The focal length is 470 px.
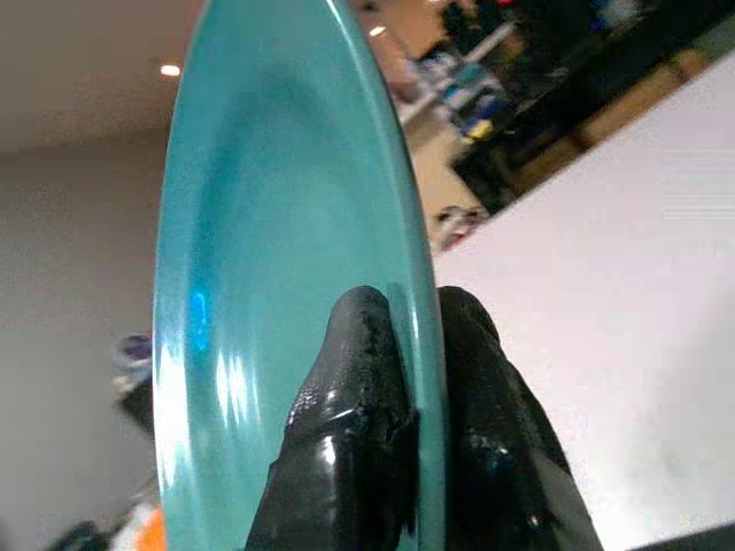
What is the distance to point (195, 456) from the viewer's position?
0.195 metres

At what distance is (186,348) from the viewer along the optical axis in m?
0.212

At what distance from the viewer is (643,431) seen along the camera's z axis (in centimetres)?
28.1

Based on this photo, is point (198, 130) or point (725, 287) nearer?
point (198, 130)

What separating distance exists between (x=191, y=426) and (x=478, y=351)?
17.0cm

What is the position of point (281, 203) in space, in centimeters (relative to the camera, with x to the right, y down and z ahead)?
(-2.7, -2.1, 14.5)

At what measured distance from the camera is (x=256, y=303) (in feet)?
0.563

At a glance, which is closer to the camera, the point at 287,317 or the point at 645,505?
the point at 287,317

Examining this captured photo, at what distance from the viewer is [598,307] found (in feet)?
1.352

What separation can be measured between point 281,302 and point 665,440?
244 millimetres

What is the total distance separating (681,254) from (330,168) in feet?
1.252

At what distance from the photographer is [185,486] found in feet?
0.631

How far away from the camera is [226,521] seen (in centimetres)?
17.6

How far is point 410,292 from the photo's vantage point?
0.208ft

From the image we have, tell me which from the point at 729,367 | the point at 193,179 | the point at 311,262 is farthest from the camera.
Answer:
the point at 729,367

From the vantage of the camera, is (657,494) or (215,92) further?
(657,494)

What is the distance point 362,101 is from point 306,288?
0.246ft

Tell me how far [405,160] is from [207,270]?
156mm

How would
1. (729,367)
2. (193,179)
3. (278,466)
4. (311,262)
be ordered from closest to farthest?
(278,466) < (311,262) < (193,179) < (729,367)

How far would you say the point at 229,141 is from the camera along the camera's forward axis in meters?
0.165

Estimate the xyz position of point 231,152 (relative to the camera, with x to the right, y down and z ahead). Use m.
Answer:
(-0.049, -0.043, 0.167)

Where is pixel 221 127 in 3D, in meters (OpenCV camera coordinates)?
(-0.052, -0.051, 0.165)

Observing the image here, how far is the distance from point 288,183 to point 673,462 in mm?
257
